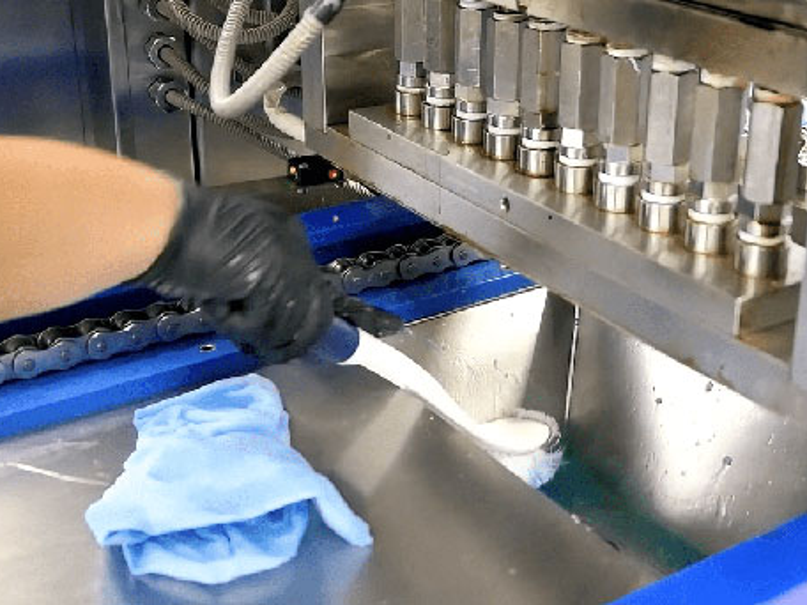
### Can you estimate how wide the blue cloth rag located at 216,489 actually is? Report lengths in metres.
Around 0.16 metres across.

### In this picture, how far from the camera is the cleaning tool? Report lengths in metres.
The depth is 1.45 metres.

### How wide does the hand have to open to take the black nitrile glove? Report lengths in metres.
0.09 metres

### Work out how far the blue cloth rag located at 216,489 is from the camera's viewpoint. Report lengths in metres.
The blue cloth rag located at 216,489 sits about 1.26 metres away.

